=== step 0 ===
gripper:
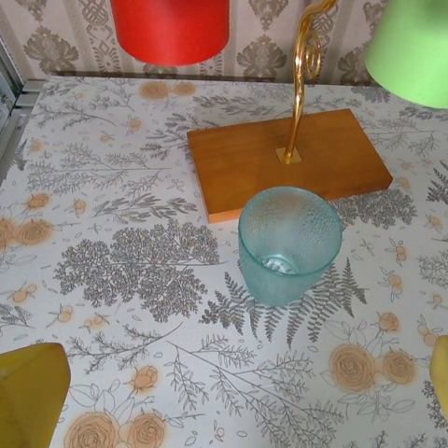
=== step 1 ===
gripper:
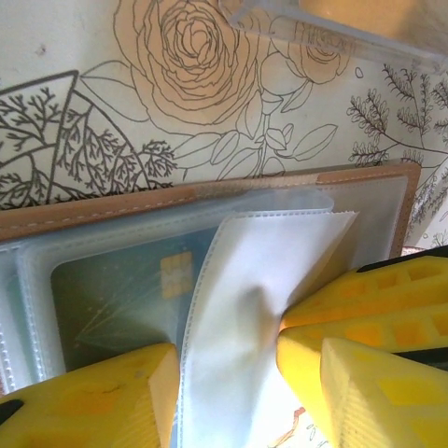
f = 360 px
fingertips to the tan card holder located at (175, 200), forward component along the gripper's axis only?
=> 15 millimetres
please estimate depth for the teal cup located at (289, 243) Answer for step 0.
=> 335 millimetres
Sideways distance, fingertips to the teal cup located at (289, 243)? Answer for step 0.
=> 41 millimetres to the right
